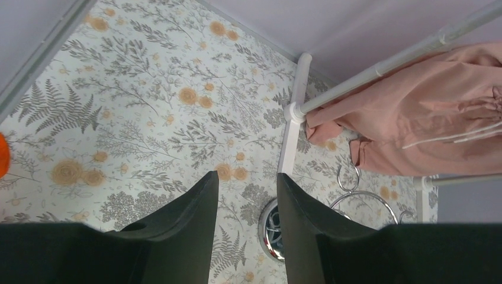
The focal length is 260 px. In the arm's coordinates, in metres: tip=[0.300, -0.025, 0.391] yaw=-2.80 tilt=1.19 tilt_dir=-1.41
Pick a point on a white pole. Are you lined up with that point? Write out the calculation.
White pole: pixel (485, 15)
Where the gripper would land if lowered straight down: (166, 203)
Error right in the picture ≈ 0.304 m
Error up in the picture ≈ 0.216 m
Picture right, in the arm's axes = (cos(yaw), sin(yaw)) = (cos(-2.80), sin(-2.80)) = (-0.942, -0.335)
Picture up, in the arm's axes = (-sin(yaw), cos(yaw)) = (0.335, -0.942)
Move = error right * picture right + error up * picture up = 0.304 * (-0.942, -0.335) + 0.216 * (0.335, -0.942) = (-0.214, -0.305) m
New position = tip + move = (0.300, -0.025) + (-0.214, -0.305) = (0.086, -0.330) m
Length of the move = sqrt((-0.214)^2 + (-0.305)^2) = 0.373 m
Lined up (within 0.02 m)? 0.373 >= 0.02, so no
